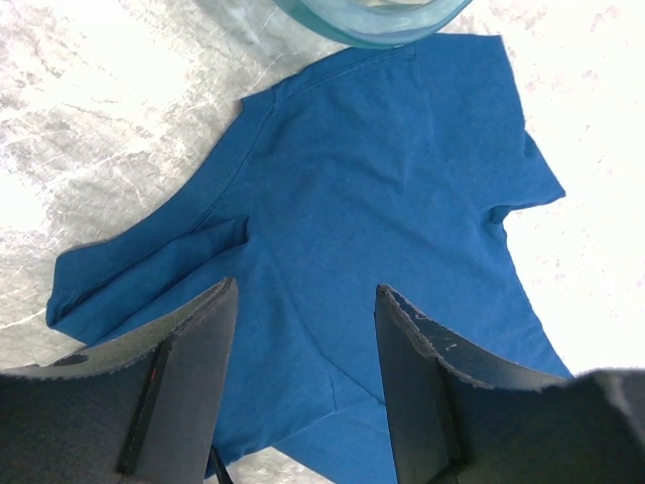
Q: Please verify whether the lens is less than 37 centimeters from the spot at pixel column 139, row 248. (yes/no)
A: yes
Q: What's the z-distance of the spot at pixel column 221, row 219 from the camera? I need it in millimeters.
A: 268 millimeters
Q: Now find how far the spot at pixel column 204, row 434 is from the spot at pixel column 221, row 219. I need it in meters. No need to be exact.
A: 0.18 meters
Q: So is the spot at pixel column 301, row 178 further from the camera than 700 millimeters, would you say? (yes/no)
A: no
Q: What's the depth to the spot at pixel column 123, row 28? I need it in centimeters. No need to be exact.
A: 21 centimeters
